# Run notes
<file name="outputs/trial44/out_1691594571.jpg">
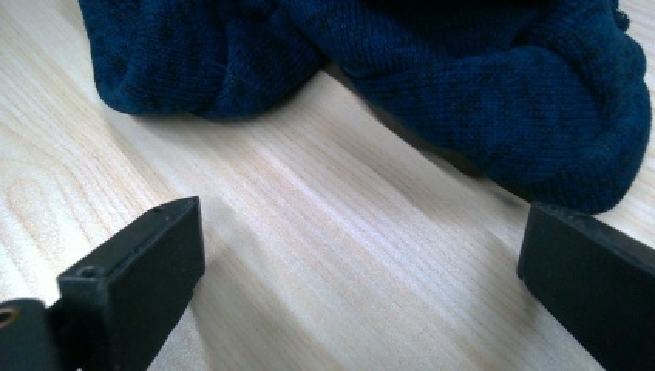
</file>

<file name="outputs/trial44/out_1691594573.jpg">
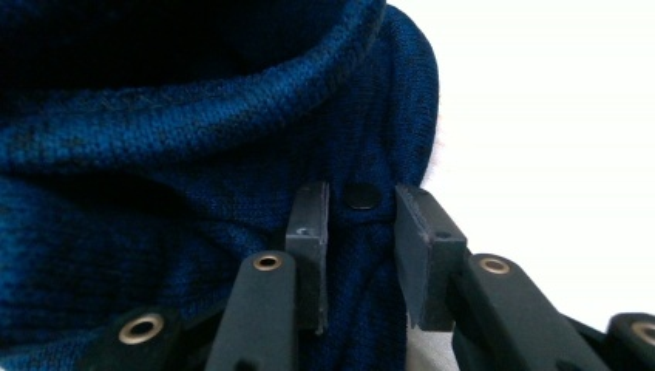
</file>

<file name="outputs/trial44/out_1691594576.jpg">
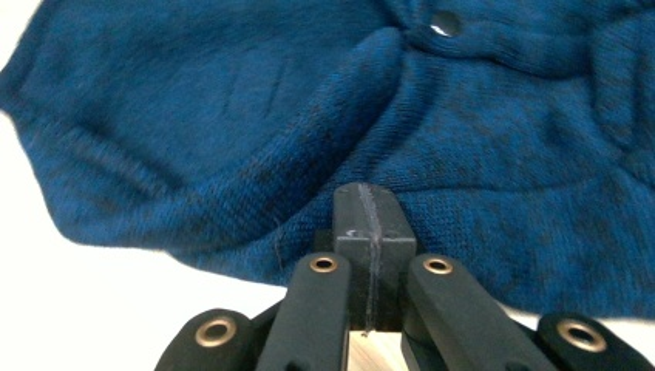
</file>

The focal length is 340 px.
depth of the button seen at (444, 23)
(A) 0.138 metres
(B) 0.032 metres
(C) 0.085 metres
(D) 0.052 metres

(A)

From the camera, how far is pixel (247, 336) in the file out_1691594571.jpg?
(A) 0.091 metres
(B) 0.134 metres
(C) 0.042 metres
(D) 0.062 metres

(A)

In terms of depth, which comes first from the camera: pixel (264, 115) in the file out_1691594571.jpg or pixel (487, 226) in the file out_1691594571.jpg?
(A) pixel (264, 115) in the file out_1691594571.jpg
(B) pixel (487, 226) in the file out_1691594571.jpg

(B)

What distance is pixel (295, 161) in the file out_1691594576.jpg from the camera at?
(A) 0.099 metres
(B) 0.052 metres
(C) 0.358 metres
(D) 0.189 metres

(A)

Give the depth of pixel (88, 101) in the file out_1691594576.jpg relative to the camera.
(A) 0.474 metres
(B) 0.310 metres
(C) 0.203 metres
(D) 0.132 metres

(D)

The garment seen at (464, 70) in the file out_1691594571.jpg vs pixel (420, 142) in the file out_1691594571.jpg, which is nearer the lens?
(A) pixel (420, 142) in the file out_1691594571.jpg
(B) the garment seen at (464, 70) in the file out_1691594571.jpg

(B)

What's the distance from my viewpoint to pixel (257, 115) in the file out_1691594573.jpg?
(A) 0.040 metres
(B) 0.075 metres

(B)

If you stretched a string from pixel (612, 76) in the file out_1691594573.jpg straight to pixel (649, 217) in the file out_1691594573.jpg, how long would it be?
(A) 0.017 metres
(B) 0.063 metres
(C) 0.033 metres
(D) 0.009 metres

(B)

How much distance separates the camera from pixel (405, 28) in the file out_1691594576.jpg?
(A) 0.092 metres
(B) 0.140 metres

(B)

